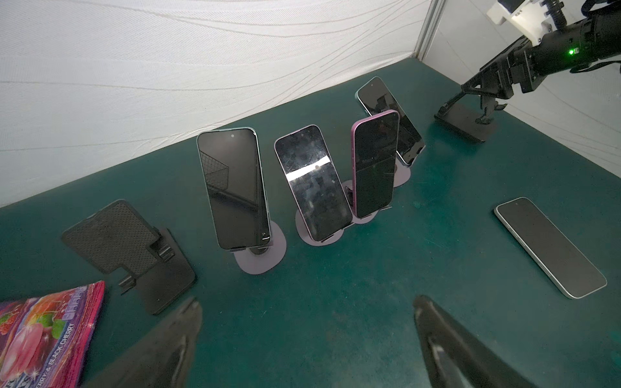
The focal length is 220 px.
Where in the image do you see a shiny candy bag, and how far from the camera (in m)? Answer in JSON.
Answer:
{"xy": [50, 335], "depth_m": 0.269}

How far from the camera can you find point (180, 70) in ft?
1.364

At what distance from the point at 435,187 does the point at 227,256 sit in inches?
15.59

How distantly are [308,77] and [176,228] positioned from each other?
1.489 feet

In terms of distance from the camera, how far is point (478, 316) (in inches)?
11.78

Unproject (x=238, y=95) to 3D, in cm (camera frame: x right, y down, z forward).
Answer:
(-15.8, -19.8, 51.0)

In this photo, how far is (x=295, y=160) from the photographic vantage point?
29.6 centimetres

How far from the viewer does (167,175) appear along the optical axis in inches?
17.46

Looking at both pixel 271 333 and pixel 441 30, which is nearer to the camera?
pixel 271 333

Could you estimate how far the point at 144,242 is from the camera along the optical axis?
11.27 inches

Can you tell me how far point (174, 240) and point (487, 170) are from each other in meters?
0.602

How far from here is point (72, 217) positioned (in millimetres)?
392

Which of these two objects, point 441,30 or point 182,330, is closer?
point 182,330

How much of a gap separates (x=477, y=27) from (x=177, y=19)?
2.343 ft

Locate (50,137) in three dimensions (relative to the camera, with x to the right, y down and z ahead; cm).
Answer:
(-45.1, -8.0, 38.3)

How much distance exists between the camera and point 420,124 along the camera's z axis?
0.519 metres

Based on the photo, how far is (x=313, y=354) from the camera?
0.914 feet

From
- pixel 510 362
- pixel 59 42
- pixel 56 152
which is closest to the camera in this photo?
pixel 510 362
